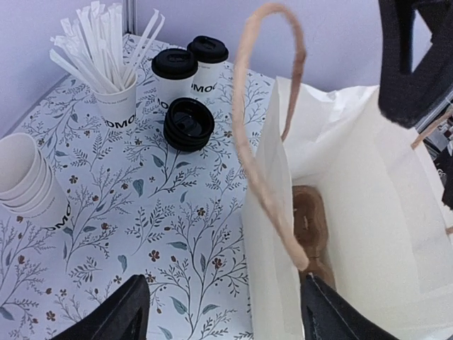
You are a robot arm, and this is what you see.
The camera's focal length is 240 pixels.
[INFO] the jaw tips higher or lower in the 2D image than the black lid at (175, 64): Lower.
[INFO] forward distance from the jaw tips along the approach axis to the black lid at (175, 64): 0.38 metres.
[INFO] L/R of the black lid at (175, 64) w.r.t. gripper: Left.
